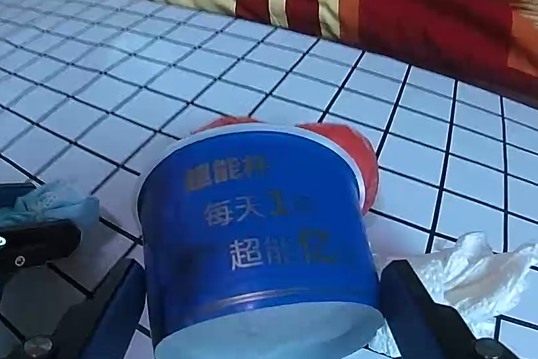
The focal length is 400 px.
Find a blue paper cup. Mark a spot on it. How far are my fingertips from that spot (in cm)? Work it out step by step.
Where the fingertips would meet: at (264, 271), depth ≈ 12.9 cm
Blue paper cup: at (257, 226), depth ≈ 10.0 cm
Ahead = object depth − fingertip depth = 10.0 − 12.9 = -2.9 cm
Right of the fingertips ≈ -0.2 cm
Down from the fingertips ≈ -2.0 cm
Total distance = √(ahead² + right² + down²) = √((-2.9)² + (-0.2)² + (-2.0)²) = 3.5 cm
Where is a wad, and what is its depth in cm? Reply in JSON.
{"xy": [54, 200], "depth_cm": 17.3}
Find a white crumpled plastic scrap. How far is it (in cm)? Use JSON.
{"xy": [474, 272], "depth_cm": 13.6}
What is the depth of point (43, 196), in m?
0.174
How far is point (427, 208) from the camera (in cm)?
21.9
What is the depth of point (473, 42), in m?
0.340
